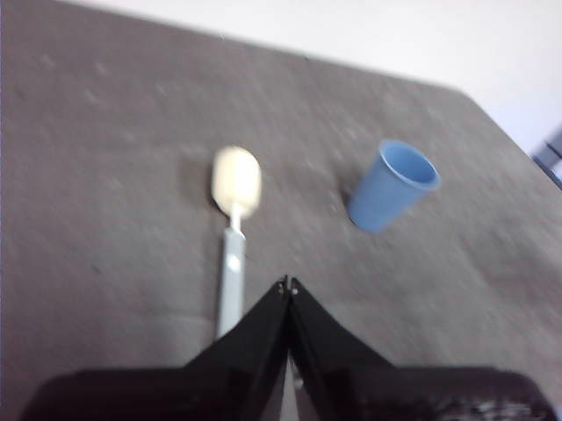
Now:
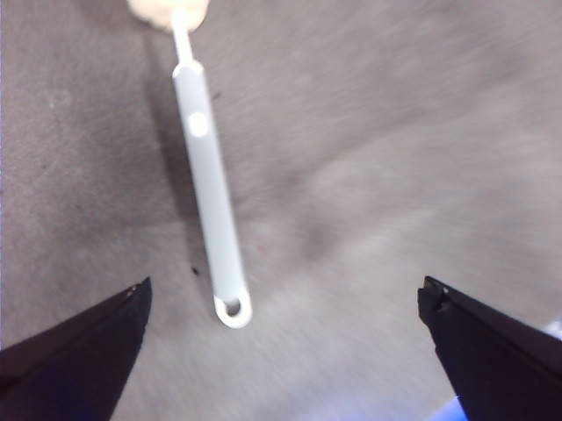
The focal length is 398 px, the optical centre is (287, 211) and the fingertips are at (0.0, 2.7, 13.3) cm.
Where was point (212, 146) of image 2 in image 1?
[238, 278]
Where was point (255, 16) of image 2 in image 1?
[278, 221]
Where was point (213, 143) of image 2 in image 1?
[239, 278]
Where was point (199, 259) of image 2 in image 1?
[209, 346]
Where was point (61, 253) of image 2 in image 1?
[122, 316]
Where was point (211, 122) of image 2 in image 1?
[241, 265]
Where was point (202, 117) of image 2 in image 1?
[237, 261]
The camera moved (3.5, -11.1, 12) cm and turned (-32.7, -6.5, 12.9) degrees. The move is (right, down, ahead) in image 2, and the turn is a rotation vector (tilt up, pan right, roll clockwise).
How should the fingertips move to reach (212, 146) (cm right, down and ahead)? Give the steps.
In image 1: (238, 278)
Lens distortion: small
With the camera's turn undone = (238, 278) rotated by (32.7, 6.5, -12.9) degrees = (272, 48)
Parallax in y = 48 − 146 = -98 px
Pixels from centre = 48 − 211 = -163 px
Depth = (focal length × move down − pixels from centre × move ahead) / parallax = (398 × (-11.1) − (-163) × 12) / (-98) = (-4417.8 − (-1956)) / (-98) = -2461.8 / (-98) = 25.1 cm
Right of the camera = (x − centre x) × depth / focal length = (212 − 287) × 25.1 / 398 = -4.7 cm
Down from the camera = (y − centre y) × depth / focal length = (146 − 211) × 25.1 / 398 = -4.1 cm
From the fingertips = (right, down, depth) − fingertips = (-4.7, -4.1, 25.1) − (0.0, 2.7, 13.3) = (-4.7, -6.8, 11.8) cm
Would closing now pinch that exact spot? no
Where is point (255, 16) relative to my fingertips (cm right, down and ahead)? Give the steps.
In image 1: (278, 221)
Lens distortion: small
With the camera's turn undone = (278, 221) rotated by (32.7, 6.5, -12.9) degrees = (300, -33)
Parallax in y = -33 − 16 = -49 px
Pixels from centre = -33 − 211 = -244 px
Depth = (focal length × move down − pixels from centre × move ahead) / parallax = (398 × (-11.1) − (-244) × 12) / (-49) = (-4417.8 − (-2928)) / (-49) = -1489.8 / (-49) = 30.4 cm
Right of the camera = (x − centre x) × depth / focal length = (255 − 287) × 30.4 / 398 = -2.4 cm
Down from the camera = (y − centre y) × depth / focal length = (16 − 211) × 30.4 / 398 = -14.9 cm
From the fingertips = (right, down, depth) − fingertips = (-2.4, -14.9, 30.4) − (0.0, 2.7, 13.3) = (-2.4, -17.6, 17.1) cm
Would closing now pinch that exact spot? no
